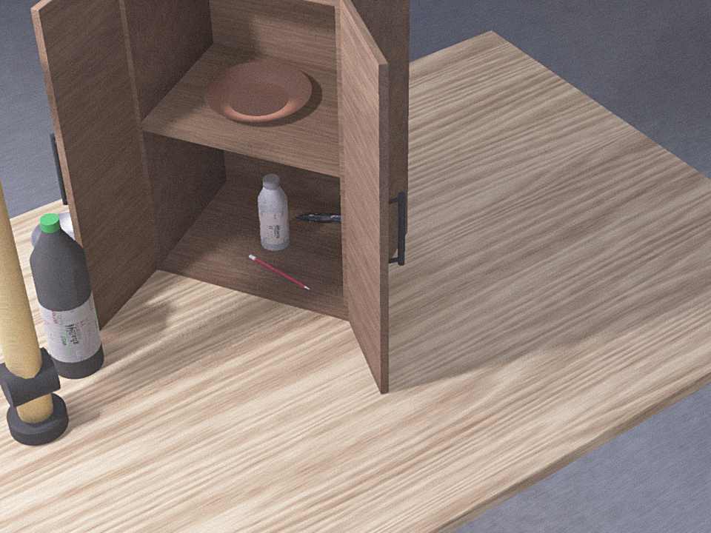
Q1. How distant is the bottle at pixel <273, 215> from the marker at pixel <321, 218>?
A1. 0.13 meters.

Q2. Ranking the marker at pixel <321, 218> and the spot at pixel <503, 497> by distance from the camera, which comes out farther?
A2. The marker at pixel <321, 218>.

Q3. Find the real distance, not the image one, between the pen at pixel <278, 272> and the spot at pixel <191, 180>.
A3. 0.25 meters.

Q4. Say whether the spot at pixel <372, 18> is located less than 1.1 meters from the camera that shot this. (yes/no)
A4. No.

